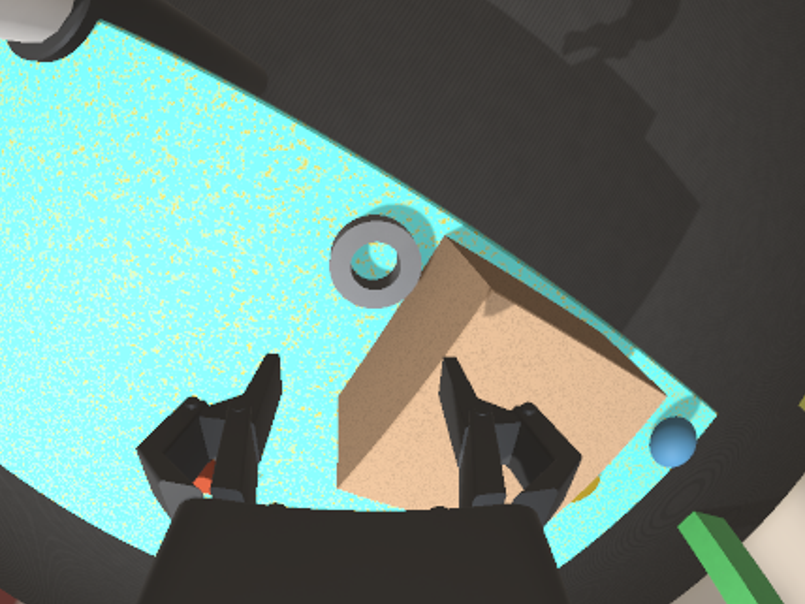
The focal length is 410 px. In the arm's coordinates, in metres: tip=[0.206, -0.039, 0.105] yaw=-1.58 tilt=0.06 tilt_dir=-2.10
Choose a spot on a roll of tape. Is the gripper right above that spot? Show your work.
Roll of tape: at (378, 286)
Going straight down, the gripper lands at: (352, 262)
Error right in the image ≈ 0.016 m
Error up in the image ≈ -0.012 m
Image right, in the arm's axes = (cos(yaw), sin(yaw)) = (cos(-1.58), sin(-1.58)) = (-0.009, -1.000)
Image up, in the arm's axes = (-sin(yaw), cos(yaw)) = (1.000, -0.009)
Move = error right · image right + error up · image up = 0.016 · (-0.009, -1.000) + (-0.012) · (1.000, -0.009) = (-0.012, -0.016) m
Goal = tip + move = (0.206, -0.039) + (-0.012, -0.016) = (0.194, -0.055) m
Distance to move = √((-0.012)² + (-0.016)²) = 0.02000 m
Lined up (within 0.02 m)? 0.02000 ≥ 0.02, so no
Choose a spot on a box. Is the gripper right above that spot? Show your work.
Box: at (501, 367)
Going straight down, the gripper lands at: (352, 262)
Error right in the image ≈ 0.072 m
Error up in the image ≈ -0.023 m
Image right, in the arm's axes = (cos(yaw), sin(yaw)) = (cos(-1.58), sin(-1.58)) = (-0.009, -1.000)
Image up, in the arm's axes = (-sin(yaw), cos(yaw)) = (1.000, -0.009)
Move = error right · image right + error up · image up = 0.072 · (-0.009, -1.000) + (-0.023) · (1.000, -0.009) = (-0.024, -0.072) m
Goal = tip + move = (0.206, -0.039) + (-0.024, -0.072) = (0.182, -0.111) m
Distance to move = √((-0.024)² + (-0.072)²) = 0.076 m
Lined up (within 0.02 m)? 0.076 ≥ 0.02, so no
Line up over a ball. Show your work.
Ball: at (672, 441)
Going straight down, the gripper lands at: (352, 262)
Error right in the image ≈ 0.326 m
Error up in the image ≈ -0.180 m
Image right, in the arm's axes = (cos(yaw), sin(yaw)) = (cos(-1.58), sin(-1.58)) = (-0.009, -1.000)
Image up, in the arm's axes = (-sin(yaw), cos(yaw)) = (1.000, -0.009)
Move = error right · image right + error up · image up = 0.326 · (-0.009, -1.000) + (-0.180) · (1.000, -0.009) = (-0.183, -0.324) m
Goal = tip + move = (0.206, -0.039) + (-0.183, -0.324) = (0.023, -0.363) m
Distance to move = √((-0.183)² + (-0.324)²) = 0.372 m
Lined up before the move (within 0.02 m)? 0.372 ≥ 0.02, so no
